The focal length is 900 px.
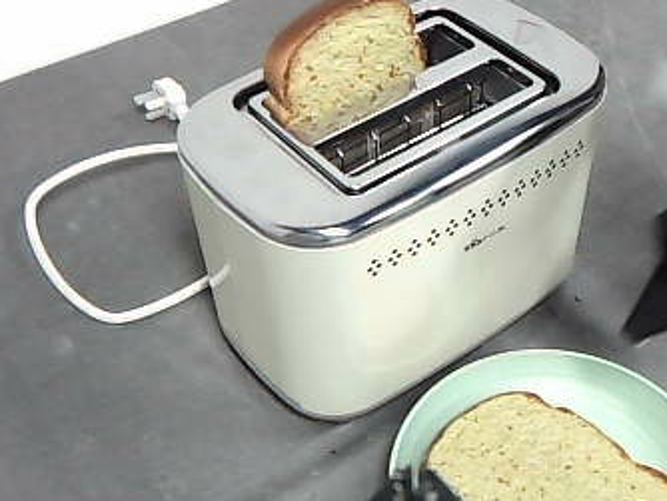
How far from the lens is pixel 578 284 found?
25.93 inches

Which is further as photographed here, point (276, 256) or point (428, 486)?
point (276, 256)

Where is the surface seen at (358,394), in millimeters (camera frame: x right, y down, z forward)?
(15, 90, 560)

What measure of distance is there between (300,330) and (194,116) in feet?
0.448

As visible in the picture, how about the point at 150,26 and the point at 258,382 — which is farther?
the point at 150,26

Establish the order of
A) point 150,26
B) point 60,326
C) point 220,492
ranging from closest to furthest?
1. point 220,492
2. point 60,326
3. point 150,26

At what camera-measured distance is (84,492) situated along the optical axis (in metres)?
0.571

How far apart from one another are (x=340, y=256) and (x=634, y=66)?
0.510 metres

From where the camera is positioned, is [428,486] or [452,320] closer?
[428,486]

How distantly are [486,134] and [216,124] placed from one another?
0.499 ft

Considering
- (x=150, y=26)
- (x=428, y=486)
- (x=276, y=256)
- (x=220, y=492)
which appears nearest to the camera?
(x=428, y=486)

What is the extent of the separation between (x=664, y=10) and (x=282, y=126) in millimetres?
573

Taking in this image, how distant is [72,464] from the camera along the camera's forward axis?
0.587 metres

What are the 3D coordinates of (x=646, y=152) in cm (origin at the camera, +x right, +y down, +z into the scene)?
(26.7, -8.4, 76.4)

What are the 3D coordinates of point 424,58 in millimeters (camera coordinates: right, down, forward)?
(57, -118, 568)

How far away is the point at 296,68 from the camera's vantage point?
1.694 ft

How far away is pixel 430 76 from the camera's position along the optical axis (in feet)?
1.790

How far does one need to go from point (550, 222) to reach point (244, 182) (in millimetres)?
202

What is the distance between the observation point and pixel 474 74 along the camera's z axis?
0.549m

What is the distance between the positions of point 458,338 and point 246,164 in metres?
0.184

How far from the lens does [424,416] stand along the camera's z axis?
560 millimetres

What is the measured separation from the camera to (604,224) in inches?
27.71

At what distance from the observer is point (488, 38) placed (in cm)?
57.3
